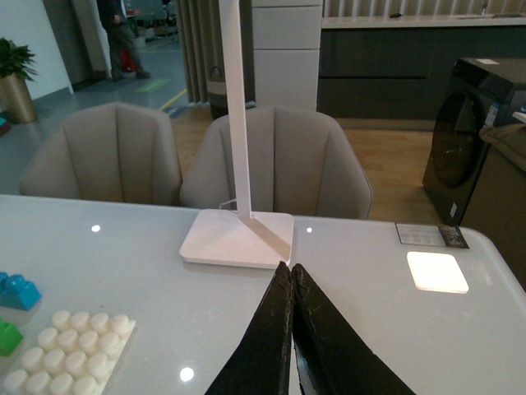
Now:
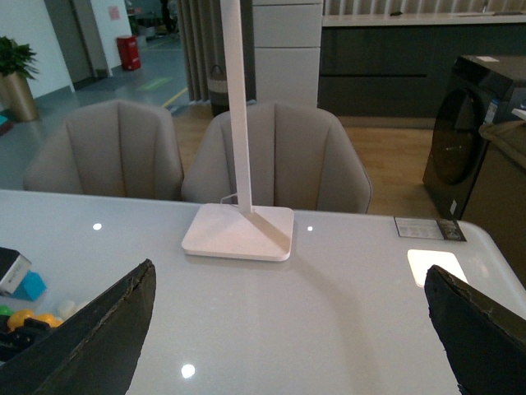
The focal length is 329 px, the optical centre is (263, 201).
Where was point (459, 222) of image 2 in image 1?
[461, 228]
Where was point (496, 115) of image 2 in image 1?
[496, 118]
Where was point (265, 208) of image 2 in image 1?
[264, 214]
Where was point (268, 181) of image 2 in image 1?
[267, 185]
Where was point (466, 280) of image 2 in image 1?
[469, 289]
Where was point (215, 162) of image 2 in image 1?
[214, 166]
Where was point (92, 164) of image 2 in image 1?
[89, 168]
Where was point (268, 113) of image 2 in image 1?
[267, 117]
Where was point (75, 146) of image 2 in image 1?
[72, 149]
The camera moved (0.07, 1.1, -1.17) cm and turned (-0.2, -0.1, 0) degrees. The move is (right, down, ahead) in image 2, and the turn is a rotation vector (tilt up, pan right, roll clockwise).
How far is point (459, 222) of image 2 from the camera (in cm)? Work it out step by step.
In image 1: (461, 228)
Lens distortion: small
Corrected for the turn = (461, 228) rotated by (0.2, 0.1, 0) degrees = (462, 227)
Shift in y = 227 - 222 = 5 px, too small to triangulate
Estimated depth ≈ 74.9 cm
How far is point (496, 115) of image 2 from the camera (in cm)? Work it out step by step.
In image 1: (496, 118)
Lens distortion: small
Corrected for the turn = (496, 118) rotated by (0.2, 0.1, 0) degrees = (497, 117)
Shift in y = 117 - 115 = 2 px, too small to triangulate
Estimated depth ≈ 155.1 cm
